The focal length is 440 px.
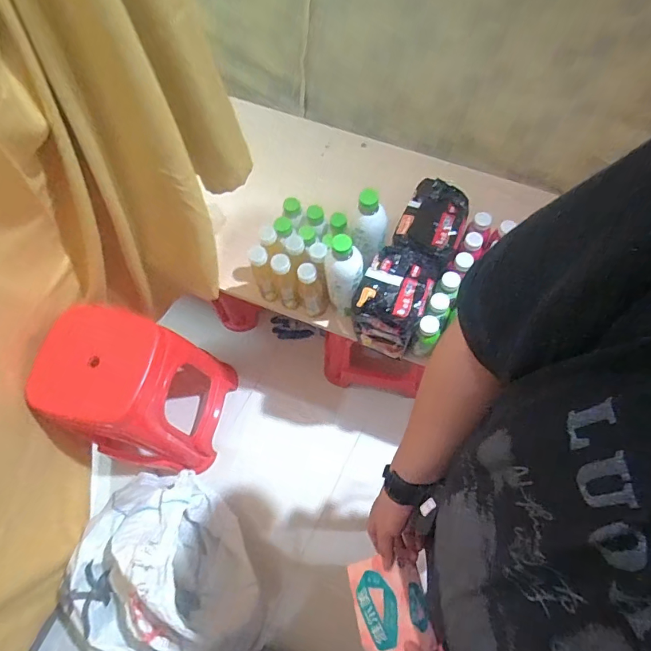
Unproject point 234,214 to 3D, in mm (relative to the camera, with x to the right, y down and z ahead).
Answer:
(-239, -288, 1238)

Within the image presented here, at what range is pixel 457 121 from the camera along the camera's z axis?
48.58 inches

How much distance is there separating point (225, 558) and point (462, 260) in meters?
0.982

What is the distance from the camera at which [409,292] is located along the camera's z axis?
92.2 cm

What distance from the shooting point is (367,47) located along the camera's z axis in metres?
1.131

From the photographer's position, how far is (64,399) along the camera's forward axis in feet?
3.475

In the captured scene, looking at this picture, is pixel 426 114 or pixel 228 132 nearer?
pixel 228 132

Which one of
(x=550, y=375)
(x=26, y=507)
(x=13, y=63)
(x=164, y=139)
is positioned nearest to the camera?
(x=550, y=375)

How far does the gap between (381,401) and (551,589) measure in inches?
49.59

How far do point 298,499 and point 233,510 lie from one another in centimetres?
19.3

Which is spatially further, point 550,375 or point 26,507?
point 26,507

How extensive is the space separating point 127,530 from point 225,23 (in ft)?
4.544

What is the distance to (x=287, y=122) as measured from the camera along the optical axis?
129.3cm

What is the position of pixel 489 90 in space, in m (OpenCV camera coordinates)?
(0.420, -0.586, 1.146)

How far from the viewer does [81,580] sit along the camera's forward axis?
1088 mm

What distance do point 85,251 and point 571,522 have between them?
1136 mm

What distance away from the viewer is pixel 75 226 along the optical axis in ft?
3.353

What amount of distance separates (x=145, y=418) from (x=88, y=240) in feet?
1.440

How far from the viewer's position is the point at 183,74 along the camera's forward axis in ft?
2.723

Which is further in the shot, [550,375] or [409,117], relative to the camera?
[409,117]

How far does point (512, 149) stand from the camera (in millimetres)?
1243

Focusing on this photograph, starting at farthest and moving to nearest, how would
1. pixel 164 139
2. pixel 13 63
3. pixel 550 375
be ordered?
pixel 164 139 > pixel 13 63 > pixel 550 375

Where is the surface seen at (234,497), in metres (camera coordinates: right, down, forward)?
(-0.274, 0.529, 1.298)
